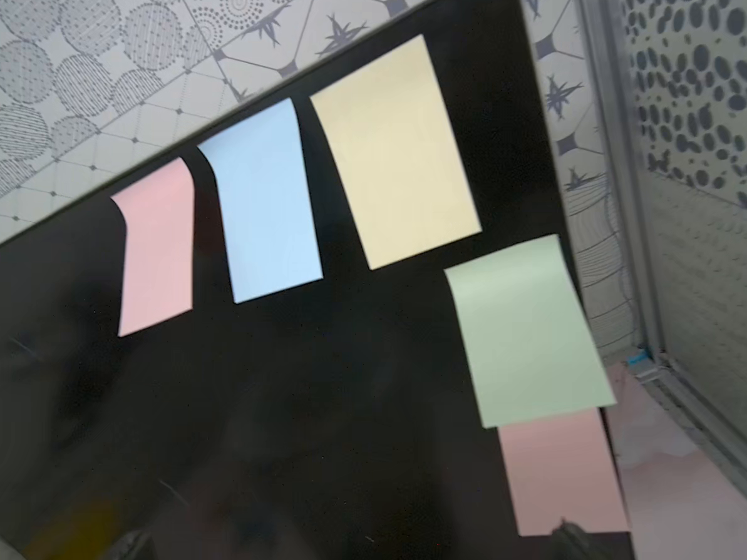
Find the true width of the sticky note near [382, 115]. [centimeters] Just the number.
5.1
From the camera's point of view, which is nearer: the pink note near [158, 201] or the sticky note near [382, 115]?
sticky note
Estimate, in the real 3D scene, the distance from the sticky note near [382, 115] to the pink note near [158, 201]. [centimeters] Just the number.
12.6
